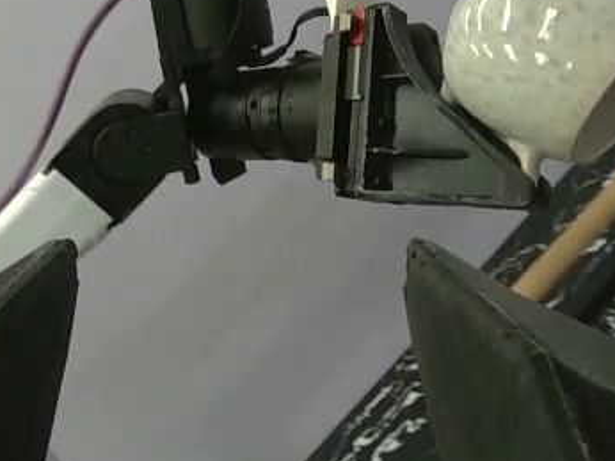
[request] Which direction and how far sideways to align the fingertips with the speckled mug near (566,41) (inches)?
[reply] Should be 5.3 inches right.
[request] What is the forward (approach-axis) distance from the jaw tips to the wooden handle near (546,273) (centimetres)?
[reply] The wooden handle near (546,273): 17.6 centimetres.
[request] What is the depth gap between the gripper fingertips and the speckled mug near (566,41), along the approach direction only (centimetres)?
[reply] Close to 14.1 centimetres.
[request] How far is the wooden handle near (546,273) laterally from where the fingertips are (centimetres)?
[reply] Just about 21.7 centimetres right.
